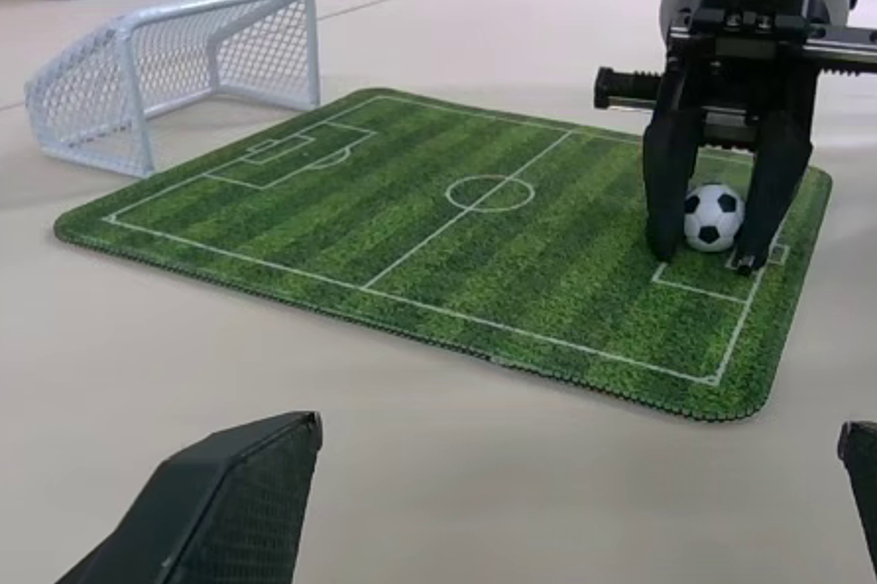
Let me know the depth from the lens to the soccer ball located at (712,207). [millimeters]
Around 246 mm.

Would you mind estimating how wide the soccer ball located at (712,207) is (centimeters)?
Approximately 1.8 cm.

